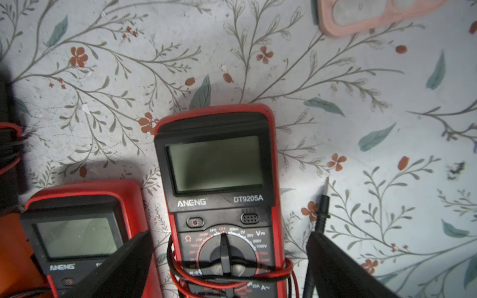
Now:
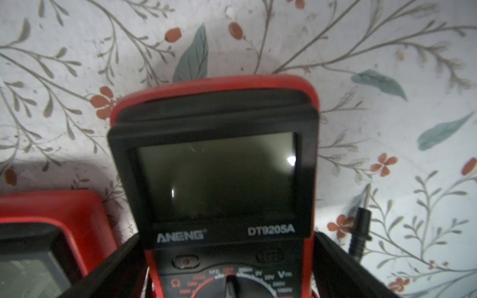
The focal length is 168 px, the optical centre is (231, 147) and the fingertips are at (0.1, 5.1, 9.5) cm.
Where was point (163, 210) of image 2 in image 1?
[182, 185]
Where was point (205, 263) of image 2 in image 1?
[207, 223]
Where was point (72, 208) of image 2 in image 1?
[124, 188]
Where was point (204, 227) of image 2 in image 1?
[206, 196]
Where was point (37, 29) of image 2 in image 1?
[113, 81]
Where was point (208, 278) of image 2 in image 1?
[209, 235]
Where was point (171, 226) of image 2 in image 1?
[186, 195]
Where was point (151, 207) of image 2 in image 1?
[174, 183]
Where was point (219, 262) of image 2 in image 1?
[216, 223]
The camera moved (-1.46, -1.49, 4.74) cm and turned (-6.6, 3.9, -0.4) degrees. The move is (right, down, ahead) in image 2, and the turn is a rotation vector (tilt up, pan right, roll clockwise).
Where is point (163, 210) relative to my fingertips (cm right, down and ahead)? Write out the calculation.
In image 1: (182, 185)
Lens distortion: small
With the camera's turn undone = (182, 185) rotated by (6.6, -3.9, 0.4) degrees = (170, 165)
Shift in y = 165 - 210 = -45 px
Pixels from centre = 165 - 147 = 18 px
Depth = (focal length * move down - pixels from centre * move ahead) / shift = (168 * (-1.49) - 18 * 4.74) / (-45) = (-250.32 - 85.32) / (-45) = -335.64 / (-45) = 7.5 cm
Right of the camera: about -3.0 cm
Down from the camera: about 2.6 cm
Offset = (right, down, depth) - fingertips = (-3.0, 2.6, 7.5) - (0.1, 5.1, 9.5) = (-3.1, -2.5, -2.0) cm
If I closed now, would that point be between the fingertips? no
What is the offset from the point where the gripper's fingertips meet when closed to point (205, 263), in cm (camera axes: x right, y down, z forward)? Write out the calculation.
In image 1: (207, 223)
Lens distortion: small
With the camera's turn undone = (207, 223) rotated by (6.6, -3.9, 0.4) degrees = (196, 201)
Shift in y = 201 - 263 = -62 px
Pixels from centre = 201 - 147 = 54 px
Depth = (focal length * move down - pixels from centre * move ahead) / shift = (168 * (-1.49) - 54 * 4.74) / (-62) = (-250.32 - 255.96) / (-62) = -506.28 / (-62) = 8.2 cm
Right of the camera: about -1.3 cm
Down from the camera: about 5.3 cm
Offset = (right, down, depth) - fingertips = (-1.3, 5.3, 8.2) - (0.1, 5.1, 9.5) = (-1.4, 0.2, -1.3) cm
If I closed now, would that point be between the fingertips? yes
